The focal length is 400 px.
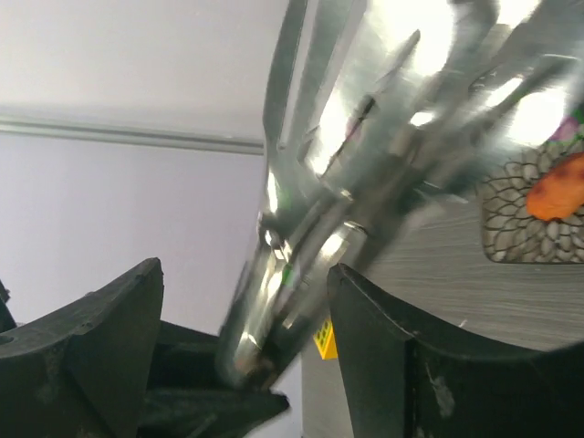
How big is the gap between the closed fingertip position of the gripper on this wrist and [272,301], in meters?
0.028

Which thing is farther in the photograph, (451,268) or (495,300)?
(451,268)

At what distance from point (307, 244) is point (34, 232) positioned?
76.6cm

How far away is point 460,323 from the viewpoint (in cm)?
46.2

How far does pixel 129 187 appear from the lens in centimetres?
80.3

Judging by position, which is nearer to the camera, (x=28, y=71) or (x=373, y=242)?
(x=373, y=242)

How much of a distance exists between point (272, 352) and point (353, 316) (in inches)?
3.30

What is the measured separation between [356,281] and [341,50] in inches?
2.68

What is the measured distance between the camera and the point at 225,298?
856 mm

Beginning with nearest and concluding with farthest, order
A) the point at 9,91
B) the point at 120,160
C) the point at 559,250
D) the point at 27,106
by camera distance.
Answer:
1. the point at 559,250
2. the point at 9,91
3. the point at 27,106
4. the point at 120,160

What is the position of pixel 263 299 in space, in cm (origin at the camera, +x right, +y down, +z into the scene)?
(-1.3, 3.5, 17.0)

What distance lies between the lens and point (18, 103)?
0.684 meters

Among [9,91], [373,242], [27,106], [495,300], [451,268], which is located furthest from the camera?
[27,106]

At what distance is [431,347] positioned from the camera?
0.073 metres

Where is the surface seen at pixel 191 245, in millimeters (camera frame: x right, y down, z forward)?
(-220, 57, 840)

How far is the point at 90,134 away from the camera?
0.783 meters

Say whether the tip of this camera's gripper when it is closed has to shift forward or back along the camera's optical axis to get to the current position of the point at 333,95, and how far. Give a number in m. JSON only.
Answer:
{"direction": "back", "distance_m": 0.024}

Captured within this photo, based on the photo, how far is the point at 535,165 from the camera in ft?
1.243

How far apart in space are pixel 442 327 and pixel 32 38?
0.628 m

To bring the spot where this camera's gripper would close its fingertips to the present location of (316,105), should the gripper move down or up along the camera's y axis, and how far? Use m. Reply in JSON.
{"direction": "up", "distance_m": 0.056}

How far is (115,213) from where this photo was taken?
0.786m

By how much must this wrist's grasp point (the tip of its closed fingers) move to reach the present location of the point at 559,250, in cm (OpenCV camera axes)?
(23.8, 0.6, 19.9)

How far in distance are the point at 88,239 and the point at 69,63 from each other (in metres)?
0.349

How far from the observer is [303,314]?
0.173 metres

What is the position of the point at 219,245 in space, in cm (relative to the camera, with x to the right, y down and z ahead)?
(-16.2, 6.0, 86.5)

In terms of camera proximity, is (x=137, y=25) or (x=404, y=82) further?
(x=137, y=25)

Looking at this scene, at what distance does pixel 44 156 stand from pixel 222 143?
36.9cm
